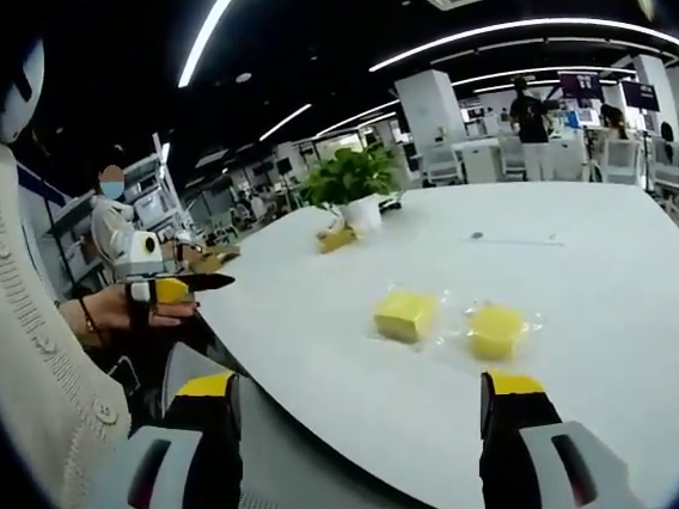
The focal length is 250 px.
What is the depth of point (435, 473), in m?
0.192
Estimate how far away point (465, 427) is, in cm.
23.1
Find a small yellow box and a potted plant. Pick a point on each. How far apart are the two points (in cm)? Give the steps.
Small yellow box: at (403, 314), depth ≈ 39.9 cm
Potted plant: at (348, 181), depth ≈ 78.0 cm
Difference across the image ≈ 36.9 cm
Depth difference = 78.0 − 39.9 = 38.1 cm
Straight-line distance = √(difference across the image² + depth difference²) = √(36.9² + 38.1²) = 53.0 cm
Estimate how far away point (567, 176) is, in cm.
208.3
